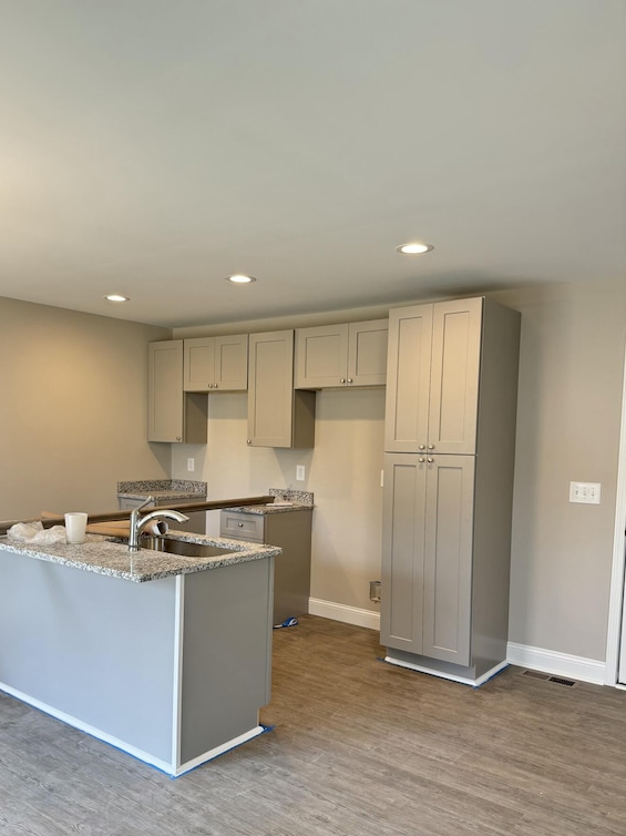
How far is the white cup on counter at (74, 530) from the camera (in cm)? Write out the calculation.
Edge pixels: (76, 512), (76, 544)
Real size: about 15.5 cm
Size in pixels = 544 - 512 = 32 px
Focal length: about 640 px
Depth = focal length * real size / size in pixels = 640 * 15.5 / 32 = 310.0 cm
